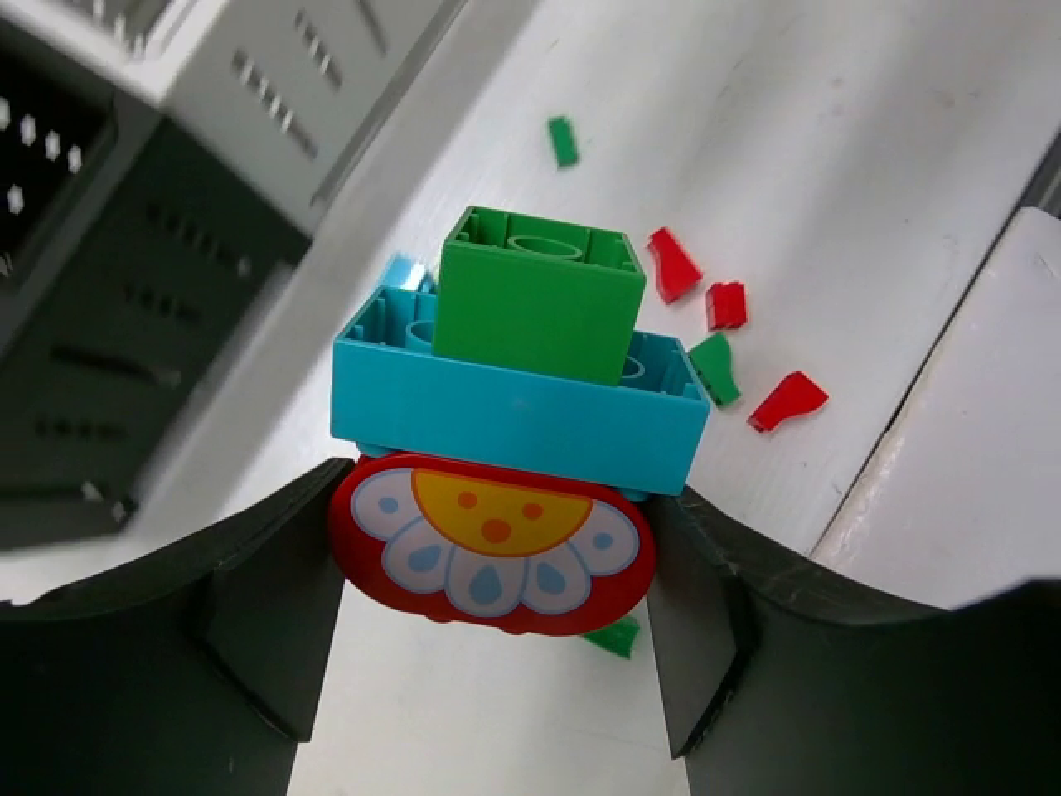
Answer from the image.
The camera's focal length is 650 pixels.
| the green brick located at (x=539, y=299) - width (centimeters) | 3 |
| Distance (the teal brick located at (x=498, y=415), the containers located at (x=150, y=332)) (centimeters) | 23 |
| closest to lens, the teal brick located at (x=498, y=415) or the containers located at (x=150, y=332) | teal brick |
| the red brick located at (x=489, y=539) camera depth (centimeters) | 12 |
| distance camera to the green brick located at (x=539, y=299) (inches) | 4 |
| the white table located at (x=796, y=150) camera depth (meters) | 0.33 |
